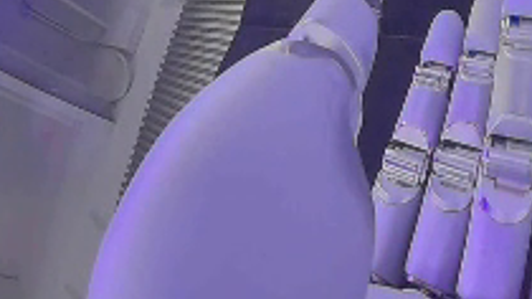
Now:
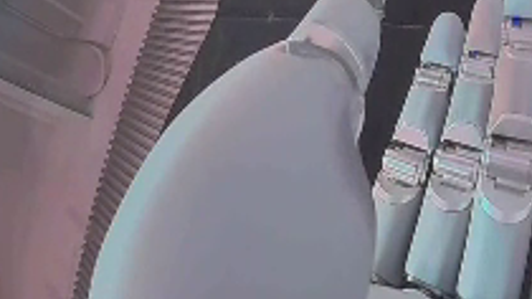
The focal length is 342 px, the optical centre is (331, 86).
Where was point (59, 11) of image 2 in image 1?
[83, 17]
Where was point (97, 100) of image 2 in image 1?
[120, 105]
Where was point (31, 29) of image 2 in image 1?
[55, 34]
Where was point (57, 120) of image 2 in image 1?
[79, 124]
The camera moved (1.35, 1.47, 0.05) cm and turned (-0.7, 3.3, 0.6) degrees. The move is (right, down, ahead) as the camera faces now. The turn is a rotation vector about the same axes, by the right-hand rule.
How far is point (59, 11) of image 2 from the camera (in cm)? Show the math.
In image 1: (83, 17)
Lens distortion: too large to triangulate
Estimated depth: about 150.2 cm
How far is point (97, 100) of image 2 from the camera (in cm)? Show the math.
In image 1: (120, 105)
Lens distortion: too large to triangulate
Estimated depth: about 158.6 cm
